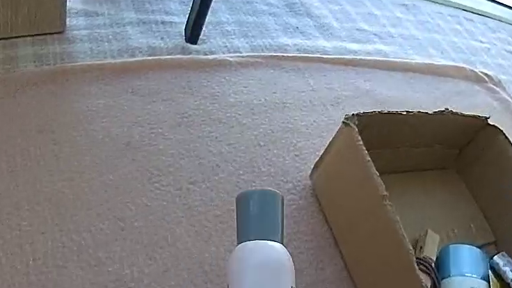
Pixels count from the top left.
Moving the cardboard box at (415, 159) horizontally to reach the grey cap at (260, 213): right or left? left
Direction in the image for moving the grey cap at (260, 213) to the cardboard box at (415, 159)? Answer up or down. up
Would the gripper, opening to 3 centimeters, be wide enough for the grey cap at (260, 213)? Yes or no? yes
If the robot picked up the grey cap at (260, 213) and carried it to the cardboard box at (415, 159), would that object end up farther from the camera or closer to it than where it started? farther
